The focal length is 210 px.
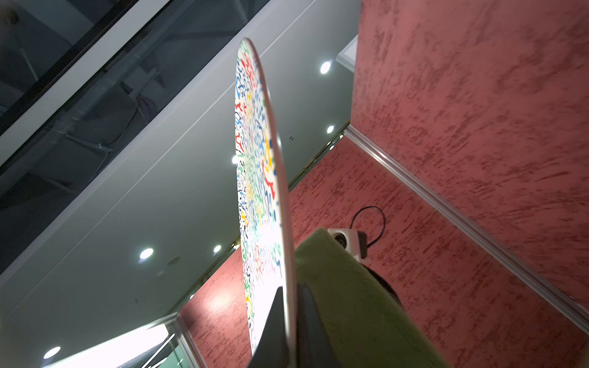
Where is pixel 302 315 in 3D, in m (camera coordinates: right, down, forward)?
(0.004, 0.045, 0.074)

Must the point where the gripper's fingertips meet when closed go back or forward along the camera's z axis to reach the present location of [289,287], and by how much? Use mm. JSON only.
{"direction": "back", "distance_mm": 23}

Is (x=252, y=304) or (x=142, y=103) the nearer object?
(x=252, y=304)

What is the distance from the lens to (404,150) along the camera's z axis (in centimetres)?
70.6

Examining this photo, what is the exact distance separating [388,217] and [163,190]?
6.281ft

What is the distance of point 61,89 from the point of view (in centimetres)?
99.4

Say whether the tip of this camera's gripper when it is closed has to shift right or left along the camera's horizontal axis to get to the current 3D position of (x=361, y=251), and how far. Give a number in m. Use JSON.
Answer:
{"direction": "right", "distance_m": 0.087}

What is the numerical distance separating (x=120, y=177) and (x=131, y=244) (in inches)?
33.84

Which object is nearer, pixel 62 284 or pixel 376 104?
pixel 376 104

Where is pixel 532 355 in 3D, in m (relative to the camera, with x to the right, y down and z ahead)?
(0.706, 0.477, 0.601)

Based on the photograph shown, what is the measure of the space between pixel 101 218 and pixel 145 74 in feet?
3.653

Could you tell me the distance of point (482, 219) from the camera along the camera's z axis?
2.134 ft

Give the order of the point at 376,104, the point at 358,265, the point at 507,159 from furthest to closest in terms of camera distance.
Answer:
the point at 376,104 > the point at 507,159 > the point at 358,265

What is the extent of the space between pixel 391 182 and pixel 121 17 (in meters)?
1.427

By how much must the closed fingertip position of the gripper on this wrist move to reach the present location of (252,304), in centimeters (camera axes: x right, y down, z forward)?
(-4.2, 7.3, 12.5)

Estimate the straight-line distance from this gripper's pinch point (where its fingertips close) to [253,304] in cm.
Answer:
14.0

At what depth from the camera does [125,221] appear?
1830 millimetres

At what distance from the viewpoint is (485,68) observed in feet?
1.116

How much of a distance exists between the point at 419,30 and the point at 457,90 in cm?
13.3

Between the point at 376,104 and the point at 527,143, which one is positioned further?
the point at 376,104

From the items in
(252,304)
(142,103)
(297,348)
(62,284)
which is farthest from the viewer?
(62,284)

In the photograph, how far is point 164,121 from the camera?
4.959 ft

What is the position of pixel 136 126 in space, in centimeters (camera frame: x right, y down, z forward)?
(-122.0, -40.0, 162.9)

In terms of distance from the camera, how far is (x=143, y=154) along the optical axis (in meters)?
1.554

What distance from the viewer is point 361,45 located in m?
0.505

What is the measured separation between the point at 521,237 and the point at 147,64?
2.154m

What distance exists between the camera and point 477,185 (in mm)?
559
